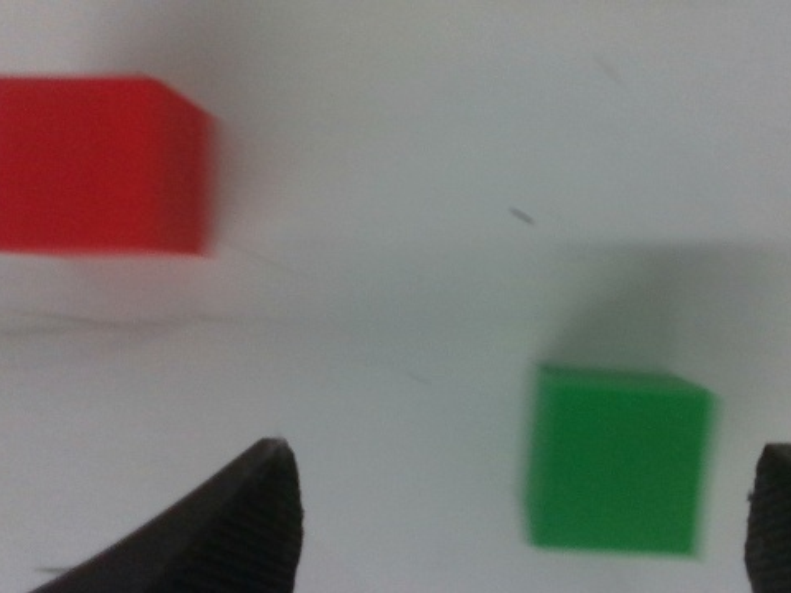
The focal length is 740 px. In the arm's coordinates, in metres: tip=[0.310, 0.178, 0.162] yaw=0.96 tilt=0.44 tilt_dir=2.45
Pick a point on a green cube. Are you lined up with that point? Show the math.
Green cube: pixel (622, 420)
Where the gripper would land: (485, 427)
Offset right in the image ≈ 0.038 m
Offset up in the image ≈ 0.006 m
Image right, in the arm's axes = (cos(yaw), sin(yaw)) = (cos(0.96), sin(0.96)) = (0.574, 0.819)
Image up, in the arm's axes = (-sin(yaw), cos(yaw)) = (-0.819, 0.574)
Move = offset right * image right + offset up * image up = 0.038 * (0.574, 0.819) + 0.006 * (-0.819, 0.574) = (0.017, 0.035) m
Target = tip + move = (0.310, 0.178) + (0.017, 0.035) = (0.327, 0.213) m
Distance to move = sqrt(0.017^2 + 0.035^2) = 0.039 m
Lined up (within 0.02 m)? 0.039 >= 0.02, so no
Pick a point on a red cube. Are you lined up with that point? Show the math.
Red cube: pixel (98, 155)
Where the gripper would land: (485, 427)
Offset right in the image ≈ -0.103 m
Offset up in the image ≈ 0.076 m
Image right, in the arm's axes = (cos(yaw), sin(yaw)) = (cos(0.96), sin(0.96)) = (0.574, 0.819)
Image up, in the arm's axes = (-sin(yaw), cos(yaw)) = (-0.819, 0.574)
Move = offset right * image right + offset up * image up = -0.103 * (0.574, 0.819) + 0.076 * (-0.819, 0.574) = (-0.121, -0.041) m
Target = tip + move = (0.310, 0.178) + (-0.121, -0.041) = (0.189, 0.137) m
Distance to move = sqrt((-0.121)^2 + (-0.041)^2) = 0.128 m
Lined up (within 0.02 m)? 0.128 >= 0.02, so no
